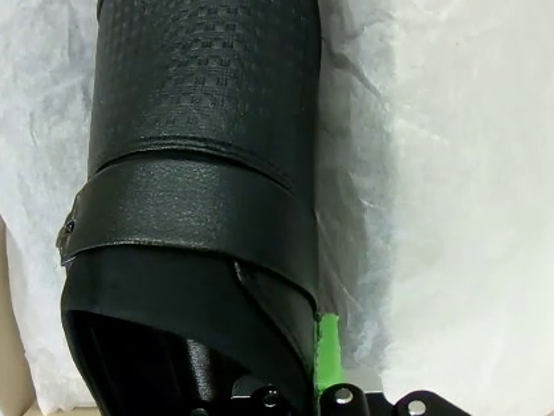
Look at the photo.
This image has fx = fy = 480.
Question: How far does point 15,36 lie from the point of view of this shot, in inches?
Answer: 6.9 in

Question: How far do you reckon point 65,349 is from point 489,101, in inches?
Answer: 9.0 in

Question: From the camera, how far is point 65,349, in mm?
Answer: 229 mm

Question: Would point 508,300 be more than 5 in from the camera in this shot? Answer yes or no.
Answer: yes

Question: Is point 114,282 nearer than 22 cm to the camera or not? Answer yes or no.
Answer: yes

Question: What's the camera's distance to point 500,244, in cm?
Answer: 17.6 cm

